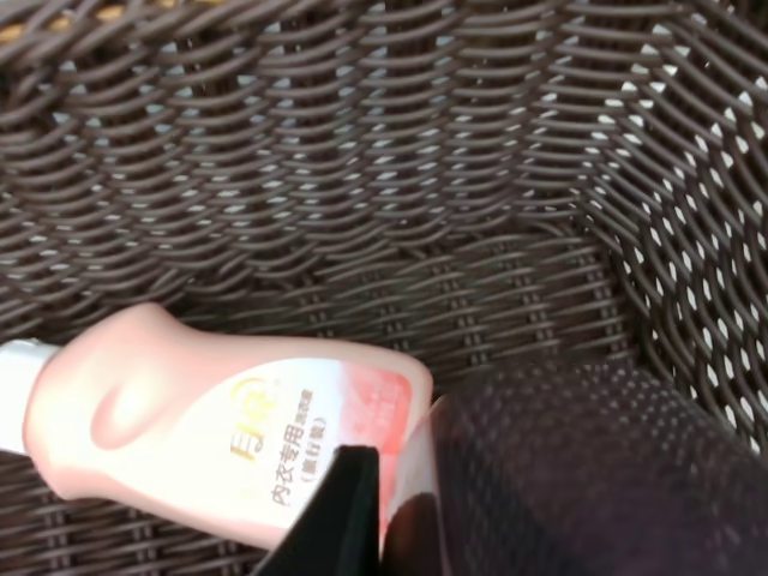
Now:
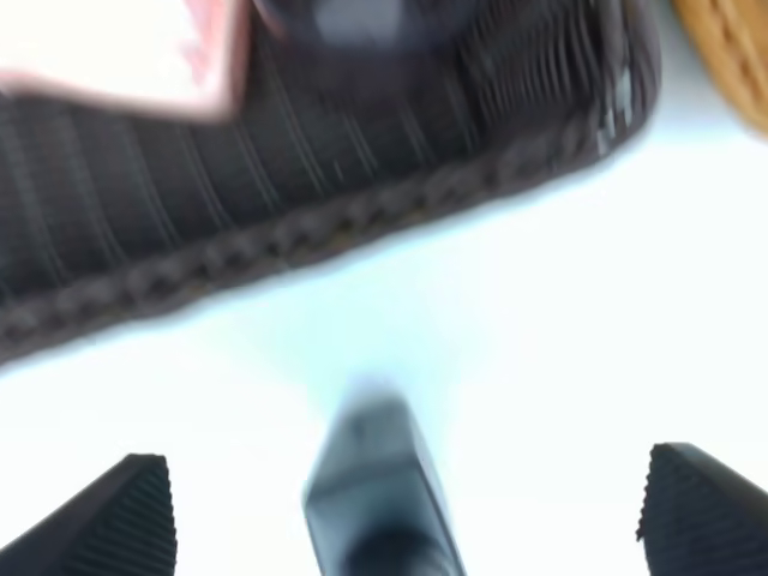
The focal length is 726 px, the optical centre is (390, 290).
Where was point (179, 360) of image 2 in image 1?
out of view
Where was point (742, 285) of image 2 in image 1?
out of view
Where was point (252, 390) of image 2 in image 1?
out of view
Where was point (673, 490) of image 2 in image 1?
on the gripper
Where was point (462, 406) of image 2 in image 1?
out of view
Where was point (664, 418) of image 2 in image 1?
out of view
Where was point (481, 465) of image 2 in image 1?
out of view
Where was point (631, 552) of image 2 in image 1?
out of view
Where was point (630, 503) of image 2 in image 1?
out of view
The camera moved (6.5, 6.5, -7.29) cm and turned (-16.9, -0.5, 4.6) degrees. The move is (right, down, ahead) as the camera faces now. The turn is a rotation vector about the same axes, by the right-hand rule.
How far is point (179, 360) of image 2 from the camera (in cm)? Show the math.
Same point in image 1: out of view, so can't triangulate
Estimated depth ≈ 27.3 cm
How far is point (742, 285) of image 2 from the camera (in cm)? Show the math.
Same point in image 1: out of view, so can't triangulate
Estimated depth ≈ 28.0 cm
